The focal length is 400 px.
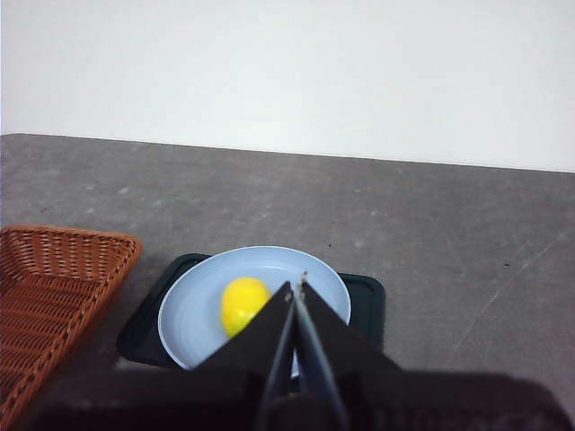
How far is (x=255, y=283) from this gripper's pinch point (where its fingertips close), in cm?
29.4

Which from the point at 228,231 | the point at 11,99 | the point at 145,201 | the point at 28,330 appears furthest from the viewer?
the point at 11,99

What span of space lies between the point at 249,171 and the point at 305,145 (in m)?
0.134

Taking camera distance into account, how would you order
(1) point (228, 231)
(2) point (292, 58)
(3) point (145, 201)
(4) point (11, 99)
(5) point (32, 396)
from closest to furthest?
(5) point (32, 396) < (1) point (228, 231) < (3) point (145, 201) < (2) point (292, 58) < (4) point (11, 99)

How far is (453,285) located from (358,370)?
1.490 feet

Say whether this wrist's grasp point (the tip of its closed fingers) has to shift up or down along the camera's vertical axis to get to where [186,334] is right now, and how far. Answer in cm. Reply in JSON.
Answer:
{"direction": "down", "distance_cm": 9.5}

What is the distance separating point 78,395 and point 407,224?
1.909 ft

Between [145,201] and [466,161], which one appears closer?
[145,201]

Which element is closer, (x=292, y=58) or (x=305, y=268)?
(x=305, y=268)

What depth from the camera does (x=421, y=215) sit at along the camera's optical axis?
624 mm

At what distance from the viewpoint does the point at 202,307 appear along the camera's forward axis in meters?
0.449

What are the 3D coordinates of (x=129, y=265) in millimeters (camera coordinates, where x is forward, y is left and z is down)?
(442, 179, 56)

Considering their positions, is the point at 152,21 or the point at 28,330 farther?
the point at 152,21

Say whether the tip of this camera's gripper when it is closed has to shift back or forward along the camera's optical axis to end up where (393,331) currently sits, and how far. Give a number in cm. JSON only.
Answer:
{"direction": "forward", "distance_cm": 31.1}

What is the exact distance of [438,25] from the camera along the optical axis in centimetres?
65.5

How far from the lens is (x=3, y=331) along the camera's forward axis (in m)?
0.427

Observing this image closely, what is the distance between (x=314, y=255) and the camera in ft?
1.790

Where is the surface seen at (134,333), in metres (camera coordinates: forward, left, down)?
(0.428, 0.169, 0.126)

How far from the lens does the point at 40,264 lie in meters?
0.495

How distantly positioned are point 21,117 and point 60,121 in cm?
10.0

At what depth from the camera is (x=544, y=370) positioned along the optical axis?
39.2 cm

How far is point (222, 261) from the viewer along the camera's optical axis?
0.494 meters

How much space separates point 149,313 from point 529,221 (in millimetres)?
541

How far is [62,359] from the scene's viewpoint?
0.356 m

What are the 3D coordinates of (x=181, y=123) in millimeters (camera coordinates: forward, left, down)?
(839, 233, -188)

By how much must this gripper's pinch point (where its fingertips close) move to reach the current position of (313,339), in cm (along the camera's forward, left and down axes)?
(-3.0, -0.3, -0.1)

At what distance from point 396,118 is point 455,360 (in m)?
0.471
